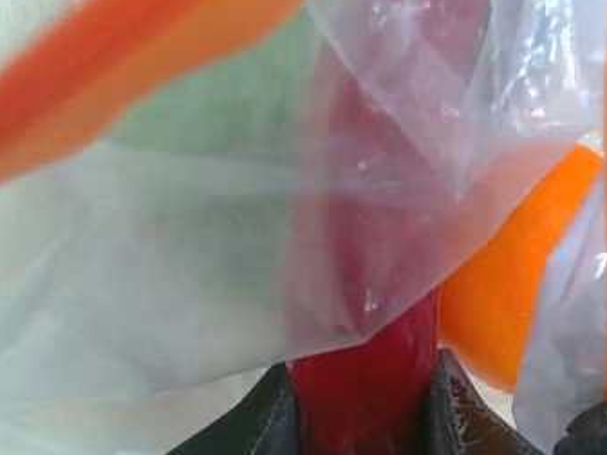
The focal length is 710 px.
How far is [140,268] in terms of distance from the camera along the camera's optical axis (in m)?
0.185

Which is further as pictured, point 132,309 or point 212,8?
point 132,309

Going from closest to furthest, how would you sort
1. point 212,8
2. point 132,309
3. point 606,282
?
point 606,282 → point 212,8 → point 132,309

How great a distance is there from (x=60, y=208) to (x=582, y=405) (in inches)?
5.30

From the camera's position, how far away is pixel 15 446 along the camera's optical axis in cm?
17.8

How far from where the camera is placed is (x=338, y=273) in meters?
0.118

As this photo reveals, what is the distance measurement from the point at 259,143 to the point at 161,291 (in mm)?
45

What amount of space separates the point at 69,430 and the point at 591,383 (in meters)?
0.142

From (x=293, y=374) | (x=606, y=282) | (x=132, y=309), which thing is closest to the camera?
(x=606, y=282)

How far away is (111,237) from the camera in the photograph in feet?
0.603

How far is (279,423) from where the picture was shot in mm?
103

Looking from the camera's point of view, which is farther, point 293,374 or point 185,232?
point 185,232

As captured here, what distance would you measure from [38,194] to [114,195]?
0.057 feet

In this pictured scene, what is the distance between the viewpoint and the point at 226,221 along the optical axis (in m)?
0.185

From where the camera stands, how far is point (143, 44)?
0.171m

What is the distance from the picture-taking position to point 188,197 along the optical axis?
0.184 meters

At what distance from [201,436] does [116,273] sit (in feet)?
0.305

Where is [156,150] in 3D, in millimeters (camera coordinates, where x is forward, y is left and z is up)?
(184, 36, 19)

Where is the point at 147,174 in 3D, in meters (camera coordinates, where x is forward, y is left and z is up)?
(0.184, 0.039, 0.013)

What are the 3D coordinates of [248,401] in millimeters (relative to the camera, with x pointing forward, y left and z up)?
(112, 8, -27)

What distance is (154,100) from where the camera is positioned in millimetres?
180

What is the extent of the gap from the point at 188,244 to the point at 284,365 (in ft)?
0.206

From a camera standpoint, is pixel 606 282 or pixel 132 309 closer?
pixel 606 282
